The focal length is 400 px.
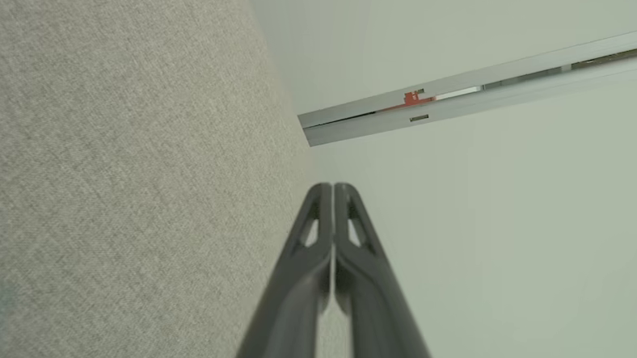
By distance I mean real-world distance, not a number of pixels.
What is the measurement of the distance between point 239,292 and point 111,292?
9.6 cm

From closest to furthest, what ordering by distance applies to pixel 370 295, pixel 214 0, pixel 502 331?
1. pixel 370 295
2. pixel 214 0
3. pixel 502 331

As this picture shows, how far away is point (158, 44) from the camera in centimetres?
22.5

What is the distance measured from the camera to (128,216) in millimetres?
184

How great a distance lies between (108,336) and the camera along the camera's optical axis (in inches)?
6.51

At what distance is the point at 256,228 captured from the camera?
0.951ft

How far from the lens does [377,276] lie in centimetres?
7.1

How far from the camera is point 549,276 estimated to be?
897 mm

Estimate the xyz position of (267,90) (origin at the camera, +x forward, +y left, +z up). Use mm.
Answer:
(364, 47, 82)

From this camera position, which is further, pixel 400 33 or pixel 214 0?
pixel 400 33

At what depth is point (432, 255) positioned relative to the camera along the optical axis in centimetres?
91.7

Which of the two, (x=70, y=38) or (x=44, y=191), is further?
(x=70, y=38)

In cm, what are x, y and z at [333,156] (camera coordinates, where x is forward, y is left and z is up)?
(81.4, -3.2, 4.8)

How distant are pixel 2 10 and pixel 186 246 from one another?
0.435ft

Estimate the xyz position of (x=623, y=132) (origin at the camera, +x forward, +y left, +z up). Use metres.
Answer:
(0.690, -0.548, 0.083)

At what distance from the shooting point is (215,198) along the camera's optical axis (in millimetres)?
248

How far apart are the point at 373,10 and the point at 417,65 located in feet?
0.398

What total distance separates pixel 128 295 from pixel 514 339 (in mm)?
1113

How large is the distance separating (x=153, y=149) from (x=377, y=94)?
57.2cm

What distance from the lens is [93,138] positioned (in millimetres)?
174

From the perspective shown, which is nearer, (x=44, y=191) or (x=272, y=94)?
(x=44, y=191)

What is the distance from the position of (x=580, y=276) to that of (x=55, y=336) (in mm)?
1026

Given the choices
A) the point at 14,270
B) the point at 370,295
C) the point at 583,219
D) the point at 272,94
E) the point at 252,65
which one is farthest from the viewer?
the point at 583,219
